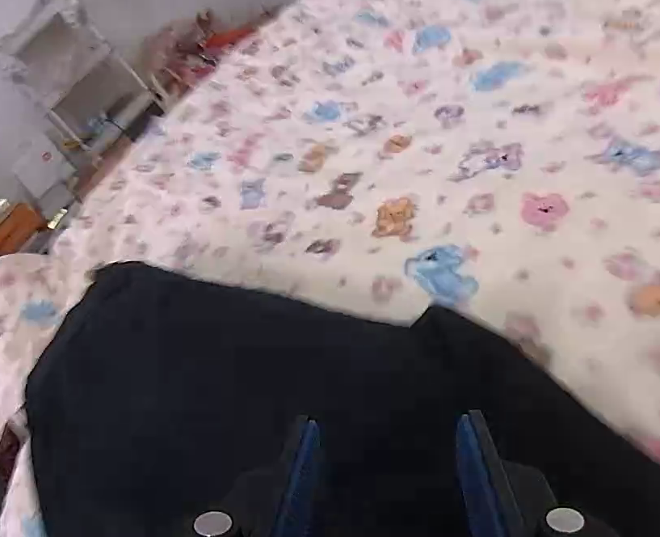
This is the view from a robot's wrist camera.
(1) I'm trying to figure out how much farther back pixel (x=265, y=13) is than pixel (x=457, y=264). Any idea? Tell me briefly.
Solution: Depth-wise, pixel (x=265, y=13) exceeds pixel (x=457, y=264) by 84.5 inches.
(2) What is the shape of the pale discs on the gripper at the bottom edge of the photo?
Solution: Round or oval
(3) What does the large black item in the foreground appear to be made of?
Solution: It appears to be made of soft fabric.
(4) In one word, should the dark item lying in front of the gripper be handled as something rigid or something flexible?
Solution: Flexible
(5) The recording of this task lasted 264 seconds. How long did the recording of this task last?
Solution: The recording lasted 264 seconds.
